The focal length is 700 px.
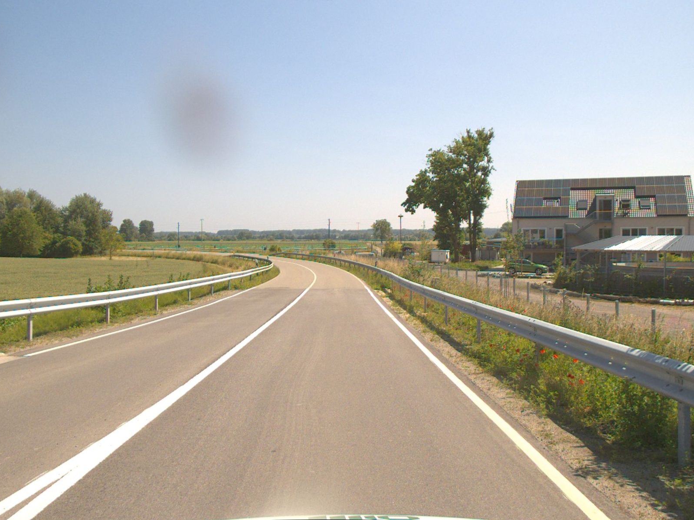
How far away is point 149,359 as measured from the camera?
35.0 ft

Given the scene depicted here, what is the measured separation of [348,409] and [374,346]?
544 cm

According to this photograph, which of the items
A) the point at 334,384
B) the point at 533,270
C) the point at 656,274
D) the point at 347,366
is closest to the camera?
the point at 334,384

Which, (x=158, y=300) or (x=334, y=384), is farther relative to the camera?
(x=158, y=300)

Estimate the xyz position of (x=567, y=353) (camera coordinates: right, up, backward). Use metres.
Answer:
(2.58, -1.04, -8.27)

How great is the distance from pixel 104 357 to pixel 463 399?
5.93 m

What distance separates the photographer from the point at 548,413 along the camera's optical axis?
7.33m

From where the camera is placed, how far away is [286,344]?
12.5 metres

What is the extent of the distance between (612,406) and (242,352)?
20.3 ft

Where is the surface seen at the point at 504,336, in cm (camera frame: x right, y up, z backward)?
(266, -122, -1191)

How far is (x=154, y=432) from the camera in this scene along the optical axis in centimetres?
626

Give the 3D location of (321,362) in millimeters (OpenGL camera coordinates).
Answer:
(-389, -1457, -10489)

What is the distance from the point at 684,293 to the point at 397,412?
41.4 m

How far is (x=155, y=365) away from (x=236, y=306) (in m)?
13.0

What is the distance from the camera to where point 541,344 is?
31.2 ft

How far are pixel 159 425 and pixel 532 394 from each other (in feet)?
13.7

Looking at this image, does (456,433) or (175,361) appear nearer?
(456,433)

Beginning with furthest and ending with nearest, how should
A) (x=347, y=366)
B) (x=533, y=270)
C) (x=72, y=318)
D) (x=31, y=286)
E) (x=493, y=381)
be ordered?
(x=533, y=270), (x=31, y=286), (x=72, y=318), (x=347, y=366), (x=493, y=381)

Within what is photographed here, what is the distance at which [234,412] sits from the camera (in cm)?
693

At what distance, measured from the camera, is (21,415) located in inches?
263

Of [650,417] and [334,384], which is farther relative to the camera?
[334,384]

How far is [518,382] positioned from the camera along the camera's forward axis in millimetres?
8999

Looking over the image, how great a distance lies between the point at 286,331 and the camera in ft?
48.1
